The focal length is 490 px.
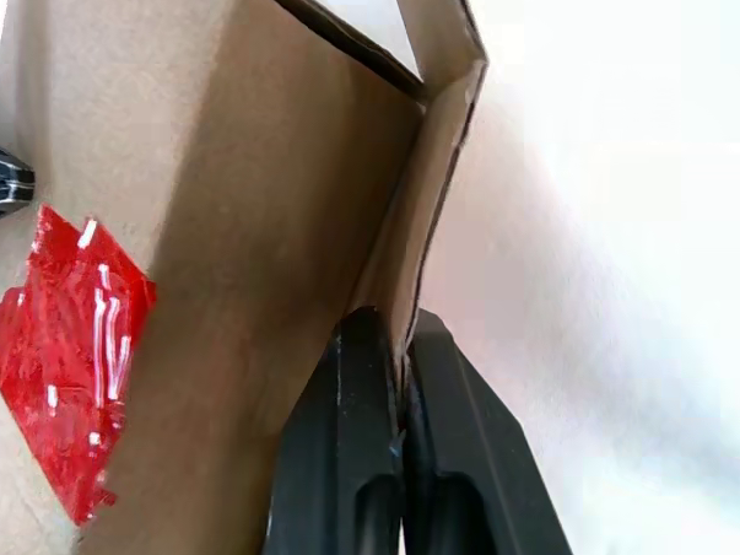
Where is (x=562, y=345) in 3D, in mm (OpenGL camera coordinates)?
(43, -15, -108)

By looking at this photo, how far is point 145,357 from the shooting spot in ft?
0.260

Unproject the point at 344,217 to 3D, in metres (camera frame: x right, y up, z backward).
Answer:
(-0.005, 0.012, -0.096)

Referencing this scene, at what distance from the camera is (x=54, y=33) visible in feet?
0.277

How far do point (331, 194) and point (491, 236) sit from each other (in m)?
0.042

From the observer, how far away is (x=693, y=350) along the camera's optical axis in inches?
3.90

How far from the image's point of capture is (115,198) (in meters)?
0.080

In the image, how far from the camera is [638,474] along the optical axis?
102 millimetres

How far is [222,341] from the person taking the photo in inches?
3.41

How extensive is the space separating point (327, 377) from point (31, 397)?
5.2 cm

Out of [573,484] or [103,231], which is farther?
[573,484]

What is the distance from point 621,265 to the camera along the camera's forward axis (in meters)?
0.104

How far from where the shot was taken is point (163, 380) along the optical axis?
0.081m

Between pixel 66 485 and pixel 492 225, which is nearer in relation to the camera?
pixel 66 485

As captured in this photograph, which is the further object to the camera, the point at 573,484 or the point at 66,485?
the point at 573,484

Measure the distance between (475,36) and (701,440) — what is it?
9.0cm

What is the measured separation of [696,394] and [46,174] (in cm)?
13.6

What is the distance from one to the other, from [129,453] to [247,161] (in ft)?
0.173

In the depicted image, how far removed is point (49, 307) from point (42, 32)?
50 mm

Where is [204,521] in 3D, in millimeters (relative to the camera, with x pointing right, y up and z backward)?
(-30, -44, -86)

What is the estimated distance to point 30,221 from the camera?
9.2 cm
